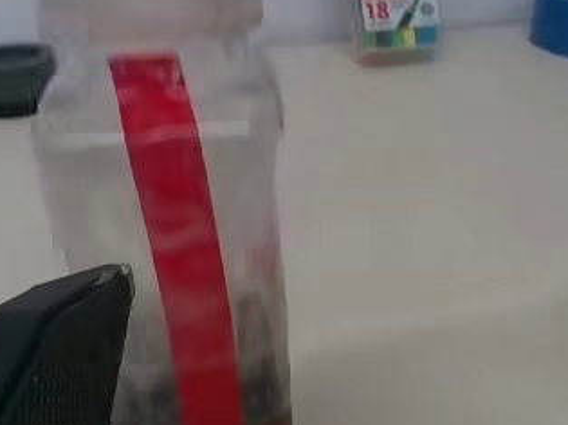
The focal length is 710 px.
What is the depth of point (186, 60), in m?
0.123
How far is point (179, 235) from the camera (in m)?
0.122
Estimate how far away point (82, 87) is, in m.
0.119
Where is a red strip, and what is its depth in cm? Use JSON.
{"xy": [161, 128], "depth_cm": 11.5}
